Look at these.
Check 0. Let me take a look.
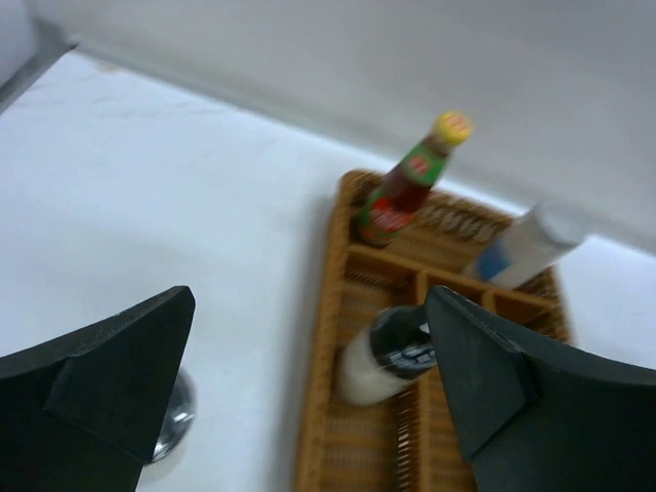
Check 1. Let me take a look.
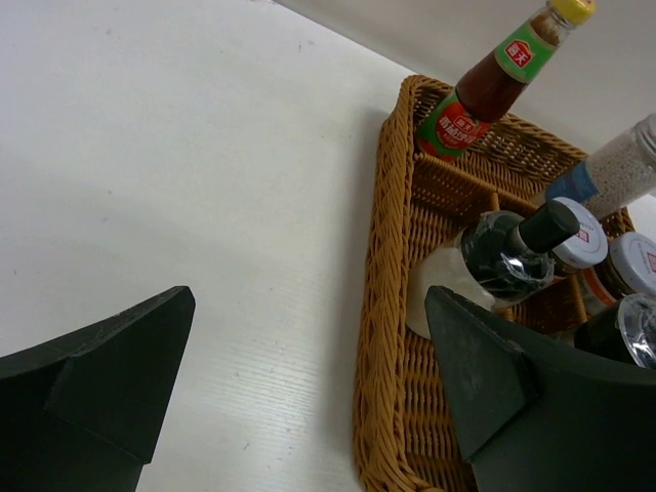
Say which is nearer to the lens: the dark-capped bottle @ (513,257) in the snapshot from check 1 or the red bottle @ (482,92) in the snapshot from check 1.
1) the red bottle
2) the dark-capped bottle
2)
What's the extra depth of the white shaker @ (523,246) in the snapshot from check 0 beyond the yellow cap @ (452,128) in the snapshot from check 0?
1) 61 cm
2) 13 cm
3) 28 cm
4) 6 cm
4)
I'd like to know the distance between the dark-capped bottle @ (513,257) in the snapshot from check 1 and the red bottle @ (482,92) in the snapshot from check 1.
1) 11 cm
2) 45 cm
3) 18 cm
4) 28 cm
3)
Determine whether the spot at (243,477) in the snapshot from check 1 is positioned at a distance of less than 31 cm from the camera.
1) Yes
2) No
1)
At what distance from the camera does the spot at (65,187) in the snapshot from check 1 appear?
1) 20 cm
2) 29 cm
2)
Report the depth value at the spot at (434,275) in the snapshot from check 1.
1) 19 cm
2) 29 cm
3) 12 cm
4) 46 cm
2)
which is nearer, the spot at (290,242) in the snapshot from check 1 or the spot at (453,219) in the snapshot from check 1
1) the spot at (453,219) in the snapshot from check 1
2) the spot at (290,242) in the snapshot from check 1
2)
